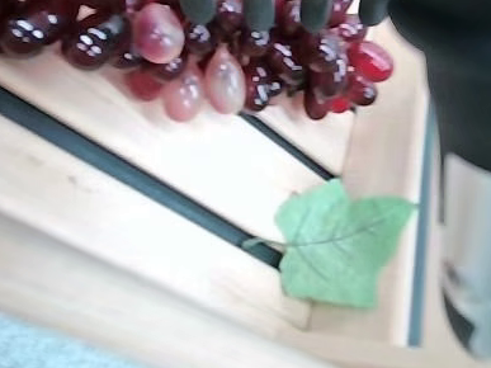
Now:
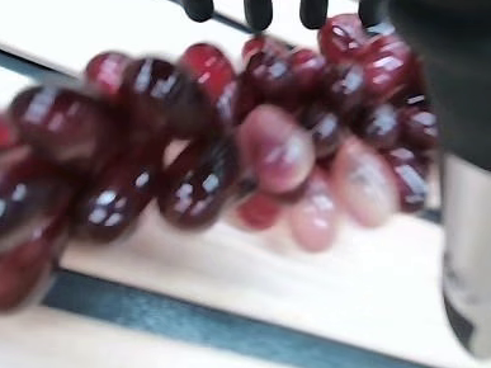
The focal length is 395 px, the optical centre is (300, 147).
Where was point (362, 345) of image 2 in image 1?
[191, 196]
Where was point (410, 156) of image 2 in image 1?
[266, 75]
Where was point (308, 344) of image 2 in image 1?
[153, 182]
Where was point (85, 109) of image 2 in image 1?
out of view
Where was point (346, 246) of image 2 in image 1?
[205, 134]
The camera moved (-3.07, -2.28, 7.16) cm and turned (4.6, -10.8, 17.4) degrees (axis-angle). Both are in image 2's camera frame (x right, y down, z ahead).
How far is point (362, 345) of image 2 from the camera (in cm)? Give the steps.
Match in image 1: (191, 196)
Lens distortion: small
With the camera's turn undone = (191, 196) rotated by (-4.6, 10.8, -17.4) degrees = (290, 245)
Parallax in y = 245 − 345 = -100 px
Pixels from centre = 245 − 147 = 98 px
Depth = (focal length × move down − pixels from centre × move ahead) / parallax = (395 × (-2.28) − 98 × 7.16) / (-100) = (-900.6 − 701.68) / (-100) = -1602.28 / (-100) = 16.0 cm
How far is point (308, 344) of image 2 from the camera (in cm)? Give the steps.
Match in image 1: (153, 182)
Lens distortion: small
With the camera's turn undone = (153, 182) rotated by (-4.6, 10.8, -17.4) degrees = (252, 242)
Parallax in y = 242 − 344 = -102 px
Pixels from centre = 242 − 147 = 95 px
Depth = (focal length × move down − pixels from centre × move ahead) / parallax = (395 × (-2.28) − 95 × 7.16) / (-102) = (-900.6 − 680.2) / (-102) = -1580.8 / (-102) = 15.5 cm
